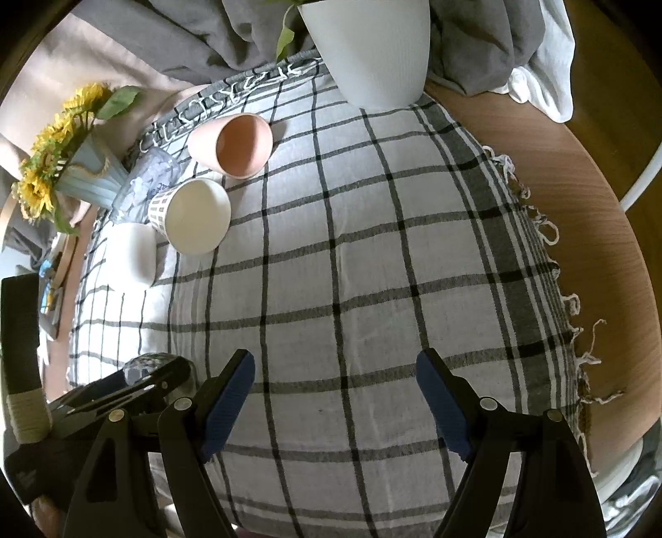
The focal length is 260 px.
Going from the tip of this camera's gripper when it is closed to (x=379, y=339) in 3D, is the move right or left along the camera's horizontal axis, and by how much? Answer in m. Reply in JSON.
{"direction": "right", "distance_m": 0.029}

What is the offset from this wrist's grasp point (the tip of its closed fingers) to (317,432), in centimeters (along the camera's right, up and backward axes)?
(-1.2, -6.4, -2.4)

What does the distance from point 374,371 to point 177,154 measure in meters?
0.45

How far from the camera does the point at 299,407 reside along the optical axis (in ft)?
0.53

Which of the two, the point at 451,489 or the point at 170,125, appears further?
the point at 170,125

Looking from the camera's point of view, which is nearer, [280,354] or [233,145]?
[280,354]

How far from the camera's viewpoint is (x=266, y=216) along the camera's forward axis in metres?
0.23

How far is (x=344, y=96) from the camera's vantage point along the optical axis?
0.863 feet

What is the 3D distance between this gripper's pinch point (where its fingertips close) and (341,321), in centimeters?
4.9

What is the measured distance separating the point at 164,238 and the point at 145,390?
21.5cm

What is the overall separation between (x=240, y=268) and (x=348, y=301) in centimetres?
10.2

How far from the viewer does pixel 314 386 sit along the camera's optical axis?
165 mm

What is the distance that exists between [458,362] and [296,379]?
0.365ft

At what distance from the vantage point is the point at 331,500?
0.13 m

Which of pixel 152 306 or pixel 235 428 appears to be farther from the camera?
pixel 152 306

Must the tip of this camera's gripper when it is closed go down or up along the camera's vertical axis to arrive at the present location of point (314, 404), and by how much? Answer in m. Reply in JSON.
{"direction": "down", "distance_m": 0.046}

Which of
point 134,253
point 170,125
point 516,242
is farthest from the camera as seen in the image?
point 170,125

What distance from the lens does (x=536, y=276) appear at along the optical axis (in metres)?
0.15

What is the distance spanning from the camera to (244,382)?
99mm

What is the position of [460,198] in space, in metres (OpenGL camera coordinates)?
(0.104, 0.071, -0.184)

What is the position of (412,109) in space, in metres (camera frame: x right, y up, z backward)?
(0.090, 0.202, -0.234)

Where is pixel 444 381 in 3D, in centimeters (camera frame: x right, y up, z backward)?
(4.1, -3.6, -8.3)

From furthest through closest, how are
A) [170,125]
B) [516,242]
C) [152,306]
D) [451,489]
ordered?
[170,125] > [152,306] > [516,242] > [451,489]

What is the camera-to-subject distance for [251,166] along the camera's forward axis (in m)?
0.25

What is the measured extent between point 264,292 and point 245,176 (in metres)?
0.14

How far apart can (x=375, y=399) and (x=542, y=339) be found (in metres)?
0.13

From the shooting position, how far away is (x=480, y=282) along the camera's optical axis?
6.26 inches
